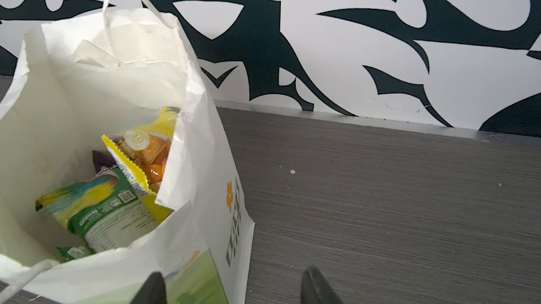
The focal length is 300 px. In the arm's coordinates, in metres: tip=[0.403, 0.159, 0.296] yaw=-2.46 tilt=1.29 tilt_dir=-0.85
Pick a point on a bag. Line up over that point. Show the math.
Bag: at (107, 66)
Where the gripper would land: below the image
Gap right in the image ≈ -0.136 m
Gap up in the image ≈ 0.223 m
Image right, in the arm's axes = (cos(yaw), sin(yaw)) = (cos(-2.46), sin(-2.46)) = (-0.777, -0.630)
Image up, in the arm's axes = (-sin(yaw), cos(yaw)) = (0.630, -0.777)
Move = gap right · image right + gap up · image up = -0.136 · (-0.777, -0.630) + 0.223 · (0.630, -0.777) = (0.246, -0.088) m
New position = tip + move = (0.403, 0.159) + (0.246, -0.088) = (0.649, 0.071) m
Distance to move = √(0.246² + (-0.088)²) = 0.261 m
Already lined up (within 0.02 m)? 0.261 ≥ 0.02, so no
